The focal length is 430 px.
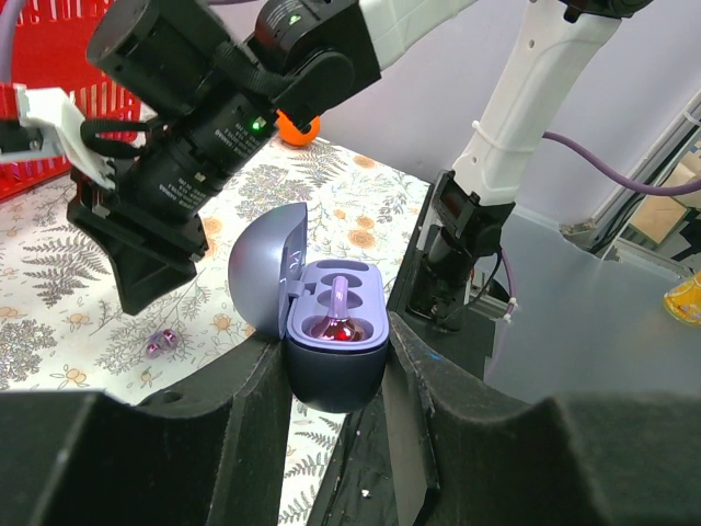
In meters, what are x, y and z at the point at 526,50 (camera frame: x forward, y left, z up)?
(0.371, -0.161, 0.189)

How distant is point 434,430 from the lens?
0.06 meters

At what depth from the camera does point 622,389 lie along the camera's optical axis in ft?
1.73

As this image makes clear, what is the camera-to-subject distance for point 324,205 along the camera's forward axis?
25.09 inches

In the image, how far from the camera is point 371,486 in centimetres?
36.6

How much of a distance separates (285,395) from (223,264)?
39.9cm

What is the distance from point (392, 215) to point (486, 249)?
0.645 feet

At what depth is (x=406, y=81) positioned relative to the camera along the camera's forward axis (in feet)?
2.39

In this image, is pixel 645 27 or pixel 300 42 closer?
pixel 300 42

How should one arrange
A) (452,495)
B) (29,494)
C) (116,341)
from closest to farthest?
1. (29,494)
2. (452,495)
3. (116,341)

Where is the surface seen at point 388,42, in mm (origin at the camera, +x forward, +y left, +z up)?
(283, -31, 149)

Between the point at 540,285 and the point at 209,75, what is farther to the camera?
the point at 540,285

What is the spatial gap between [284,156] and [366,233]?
0.21 m

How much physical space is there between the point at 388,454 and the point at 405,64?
605mm

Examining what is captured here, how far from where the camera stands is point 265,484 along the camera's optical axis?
92 mm

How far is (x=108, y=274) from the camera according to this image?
44.7 cm

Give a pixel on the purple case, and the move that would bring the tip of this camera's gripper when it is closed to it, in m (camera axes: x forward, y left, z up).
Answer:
[331, 386], offset (-0.043, 0.001, -0.012)

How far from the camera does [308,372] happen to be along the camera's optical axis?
0.347 ft
